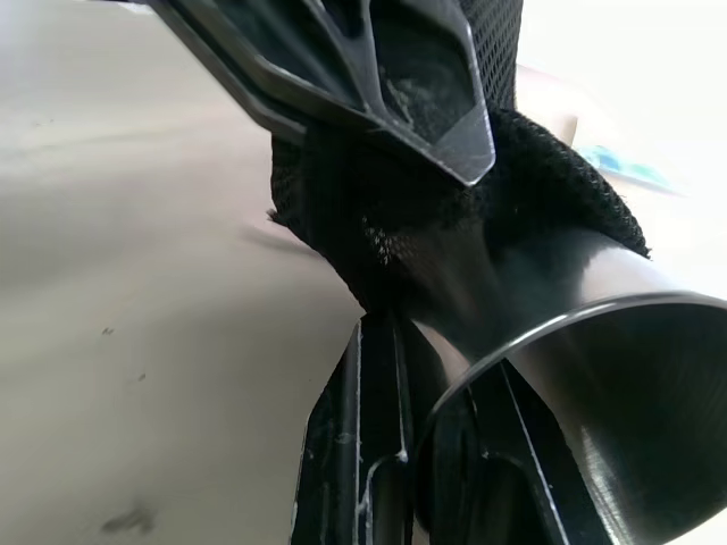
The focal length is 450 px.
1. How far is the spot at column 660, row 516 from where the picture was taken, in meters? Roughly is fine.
0.08 m from the camera.
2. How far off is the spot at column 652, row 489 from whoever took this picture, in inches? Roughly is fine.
Estimated at 3 in.
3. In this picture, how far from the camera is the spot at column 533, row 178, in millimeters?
About 70 mm.
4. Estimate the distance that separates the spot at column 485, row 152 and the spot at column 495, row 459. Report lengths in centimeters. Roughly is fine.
4 cm
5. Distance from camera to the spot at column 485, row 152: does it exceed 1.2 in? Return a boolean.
True
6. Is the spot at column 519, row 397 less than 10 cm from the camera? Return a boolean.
True
